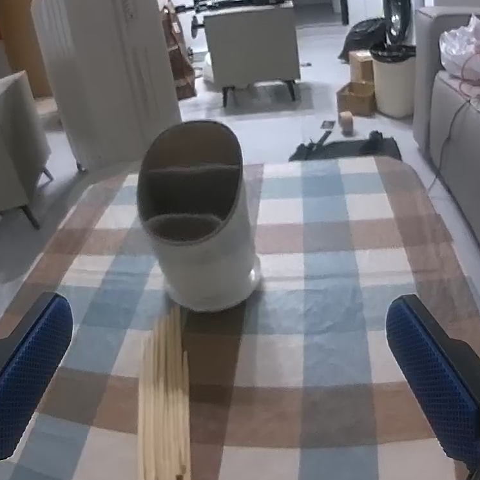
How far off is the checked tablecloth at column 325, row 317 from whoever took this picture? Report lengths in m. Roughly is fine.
0.39 m.
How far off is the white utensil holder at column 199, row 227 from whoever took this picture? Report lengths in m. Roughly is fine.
0.38 m.
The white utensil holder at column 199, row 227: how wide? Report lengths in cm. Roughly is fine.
10 cm.
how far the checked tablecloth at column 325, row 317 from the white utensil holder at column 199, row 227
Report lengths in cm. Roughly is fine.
16 cm.
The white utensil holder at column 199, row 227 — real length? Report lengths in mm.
205 mm.
